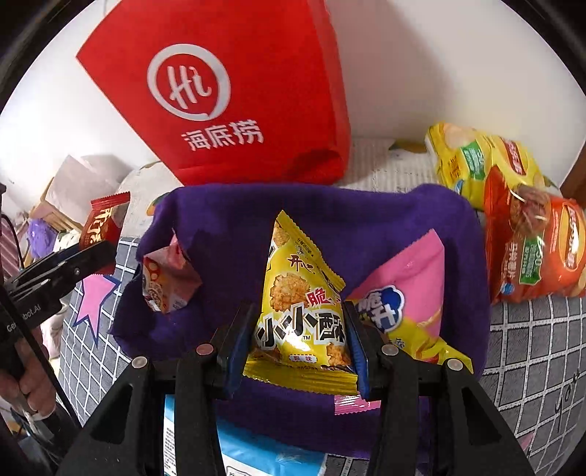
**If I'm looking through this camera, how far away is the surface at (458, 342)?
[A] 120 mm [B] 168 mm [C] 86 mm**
A

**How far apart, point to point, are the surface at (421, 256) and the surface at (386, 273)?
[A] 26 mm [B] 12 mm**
A

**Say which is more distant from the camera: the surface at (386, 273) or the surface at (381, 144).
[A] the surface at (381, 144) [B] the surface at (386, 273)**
A

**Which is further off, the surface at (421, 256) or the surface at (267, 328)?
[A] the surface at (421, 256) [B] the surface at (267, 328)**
A

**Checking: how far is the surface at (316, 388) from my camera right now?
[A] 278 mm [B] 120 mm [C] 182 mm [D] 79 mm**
D

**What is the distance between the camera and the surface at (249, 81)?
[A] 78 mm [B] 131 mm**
B

